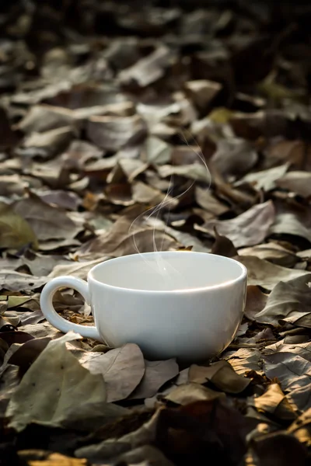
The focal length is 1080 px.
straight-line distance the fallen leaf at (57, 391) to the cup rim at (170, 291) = 85 millimetres
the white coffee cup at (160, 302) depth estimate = 622 millimetres
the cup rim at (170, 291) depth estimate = 619 millimetres
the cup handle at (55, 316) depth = 673 millimetres
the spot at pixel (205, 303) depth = 625 millimetres
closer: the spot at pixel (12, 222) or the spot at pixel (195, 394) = the spot at pixel (195, 394)
